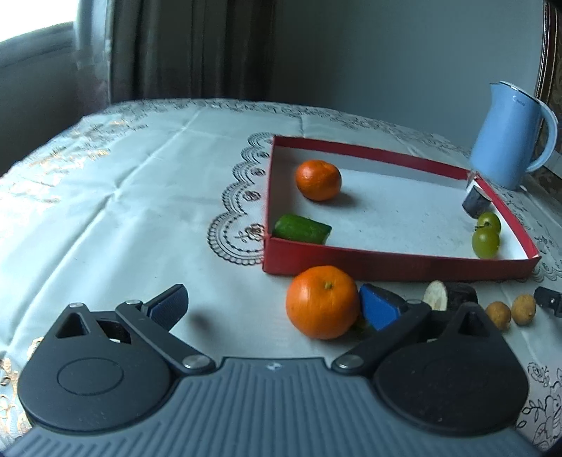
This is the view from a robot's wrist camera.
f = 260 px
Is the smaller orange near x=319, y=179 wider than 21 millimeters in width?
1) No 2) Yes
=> 2)
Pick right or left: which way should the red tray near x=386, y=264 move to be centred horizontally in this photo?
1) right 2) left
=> 2)
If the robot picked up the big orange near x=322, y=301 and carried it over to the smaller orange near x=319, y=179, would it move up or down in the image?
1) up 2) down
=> 1)
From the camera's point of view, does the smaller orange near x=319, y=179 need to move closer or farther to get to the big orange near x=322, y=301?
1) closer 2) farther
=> 1)
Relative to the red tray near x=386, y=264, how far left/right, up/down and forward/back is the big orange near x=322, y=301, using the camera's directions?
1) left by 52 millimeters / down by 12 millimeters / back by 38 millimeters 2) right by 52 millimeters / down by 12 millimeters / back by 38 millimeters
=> 1)
